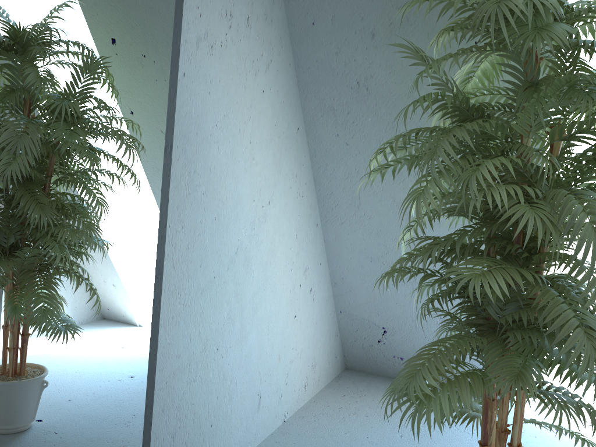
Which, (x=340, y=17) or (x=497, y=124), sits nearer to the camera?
(x=497, y=124)

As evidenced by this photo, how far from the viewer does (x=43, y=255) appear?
4.08ft

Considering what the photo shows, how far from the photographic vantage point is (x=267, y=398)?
2.51 m

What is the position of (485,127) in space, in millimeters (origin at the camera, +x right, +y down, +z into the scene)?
(553, -283, 1524)

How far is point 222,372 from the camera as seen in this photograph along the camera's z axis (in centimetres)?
207

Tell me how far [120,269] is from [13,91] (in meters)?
0.57

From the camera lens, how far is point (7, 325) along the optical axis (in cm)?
117

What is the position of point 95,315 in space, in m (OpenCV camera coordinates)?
(-0.56, 0.25, 1.42)

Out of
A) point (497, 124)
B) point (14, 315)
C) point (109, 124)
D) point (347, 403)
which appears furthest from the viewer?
point (347, 403)

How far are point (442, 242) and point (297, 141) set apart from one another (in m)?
1.20

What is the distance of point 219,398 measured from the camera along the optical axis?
2.07 meters

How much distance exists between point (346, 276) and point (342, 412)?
787 mm

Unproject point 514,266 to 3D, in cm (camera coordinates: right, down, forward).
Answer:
(57, 11, 135)

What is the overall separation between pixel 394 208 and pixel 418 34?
0.92m

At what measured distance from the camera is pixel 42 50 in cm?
119

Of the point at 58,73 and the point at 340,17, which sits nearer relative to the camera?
the point at 58,73

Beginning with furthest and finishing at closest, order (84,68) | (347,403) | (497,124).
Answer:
1. (347,403)
2. (497,124)
3. (84,68)

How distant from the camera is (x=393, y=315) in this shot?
324 cm

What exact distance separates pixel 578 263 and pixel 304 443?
1665 millimetres

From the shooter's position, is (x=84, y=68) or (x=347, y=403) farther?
(x=347, y=403)

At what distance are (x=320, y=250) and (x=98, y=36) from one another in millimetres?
1918

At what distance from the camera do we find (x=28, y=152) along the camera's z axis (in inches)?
46.3

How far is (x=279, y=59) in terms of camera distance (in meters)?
2.29
